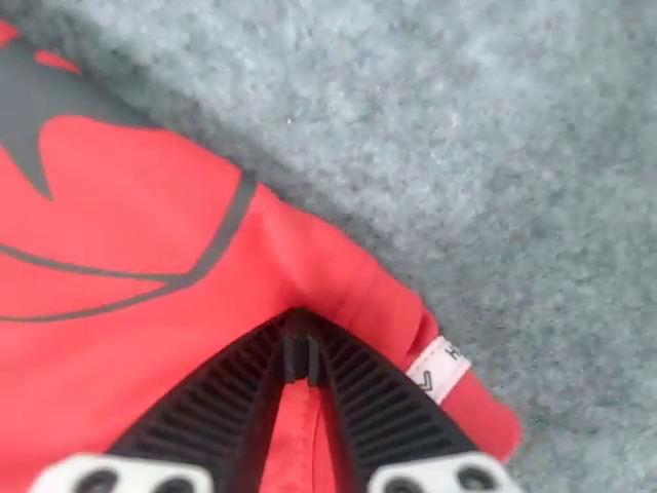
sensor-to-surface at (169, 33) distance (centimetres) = 9.9
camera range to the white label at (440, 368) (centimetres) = 11.1
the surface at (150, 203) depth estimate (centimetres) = 9.7
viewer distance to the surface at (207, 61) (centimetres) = 10.1
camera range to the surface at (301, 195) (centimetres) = 11.2
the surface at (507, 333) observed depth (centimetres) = 12.9
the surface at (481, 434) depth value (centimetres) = 11.1
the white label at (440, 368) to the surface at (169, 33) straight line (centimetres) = 9.6
